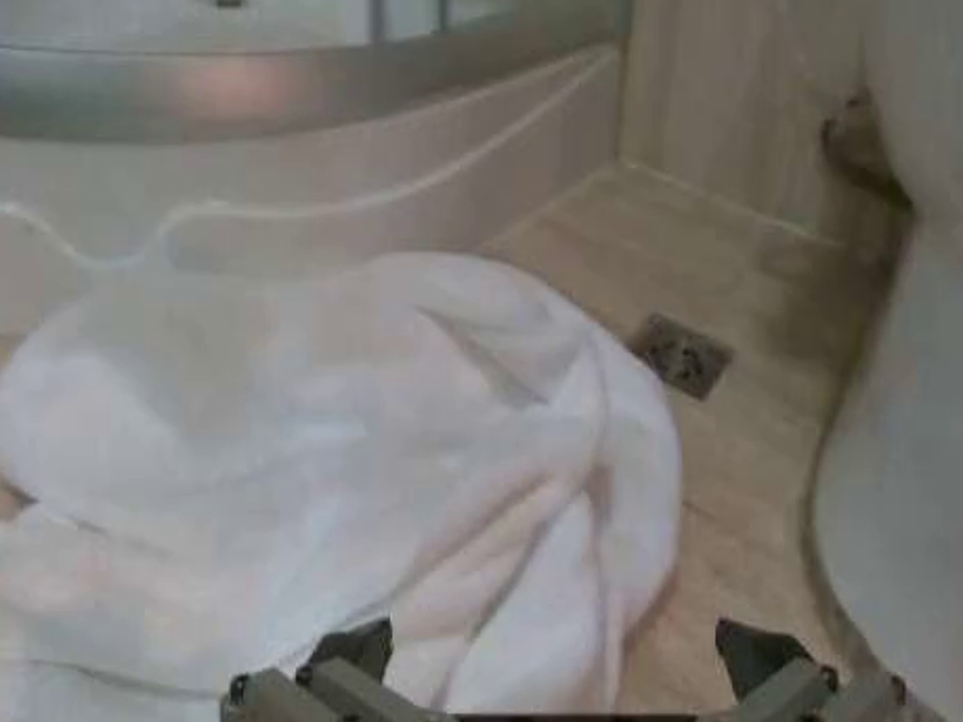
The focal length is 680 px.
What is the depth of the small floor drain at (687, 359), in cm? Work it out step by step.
True size ≈ 9.7 cm
Edge pixels: (638, 332), (719, 377)
Size in the image = √((719 - 638)² + (377 - 332)²) = 93 px
Distance from the camera = focal length · true size / size in the image = 680 · 9.7 / 93 = 70.9 cm
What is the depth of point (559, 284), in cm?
83.3
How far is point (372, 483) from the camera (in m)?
0.470
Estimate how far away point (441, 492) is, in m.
0.457
